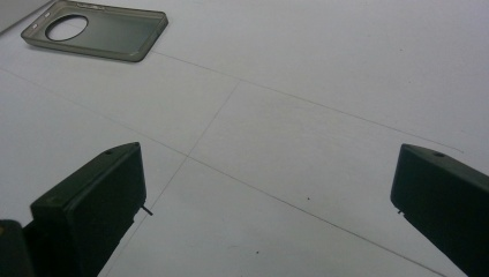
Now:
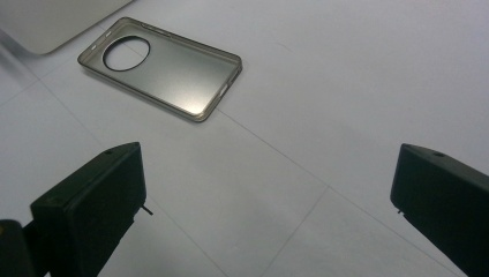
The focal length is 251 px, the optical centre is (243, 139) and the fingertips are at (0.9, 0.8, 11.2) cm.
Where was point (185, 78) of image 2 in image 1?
[121, 35]
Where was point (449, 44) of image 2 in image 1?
out of view
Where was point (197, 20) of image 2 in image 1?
out of view
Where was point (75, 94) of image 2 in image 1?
[23, 63]
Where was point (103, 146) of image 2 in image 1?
[55, 93]
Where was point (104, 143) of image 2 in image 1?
[55, 91]
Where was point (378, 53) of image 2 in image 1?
out of view
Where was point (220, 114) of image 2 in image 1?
[155, 54]
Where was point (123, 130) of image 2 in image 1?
[72, 79]
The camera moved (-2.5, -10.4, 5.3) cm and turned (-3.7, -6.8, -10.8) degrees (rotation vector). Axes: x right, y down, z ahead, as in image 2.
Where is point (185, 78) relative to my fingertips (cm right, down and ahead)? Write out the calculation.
In image 1: (121, 35)
Lens distortion: small
Without the rotation = (121, 35) rotated by (3.7, 6.8, 10.8) degrees = (175, 2)
Parallax in y = 2 − 78 = -76 px
Pixels from centre = 2 − 139 = -137 px
Depth = (focal length × move down − pixels from centre × move ahead) ÷ parallax = (251 × (-10.4) − (-137) × 5.3) ÷ (-76) = (-2610.4 − (-726.1)) ÷ (-76) = -1884.3 ÷ (-76) = 24.8 cm
Right of the camera = (x − centre x) × depth ÷ focal length = (185 − 243) × 24.8 ÷ 251 = -5.7 cm
Down from the camera = (y − centre y) × depth ÷ focal length = (78 − 139) × 24.8 ÷ 251 = -6.0 cm
Offset = (right, down, depth) − fingertips = (-5.7, -6.0, 24.8) − (0.9, 0.8, 11.2) = (-6.6, -6.8, 13.6) cm
Would closing now pinch that exact spot? no
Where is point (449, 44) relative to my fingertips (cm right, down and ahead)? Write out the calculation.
In image 1: out of view, so can't triangulate
Estimated depth ≈ 23.5 cm
Right of the camera ≈ 19.5 cm
Down from the camera ≈ -9.0 cm
Offset = (right, down, depth) − fingertips = (19.5, -9.0, 23.5) − (0.9, 0.8, 11.2) = (18.6, -9.8, 12.3) cm
Would closing now pinch that exact spot? no
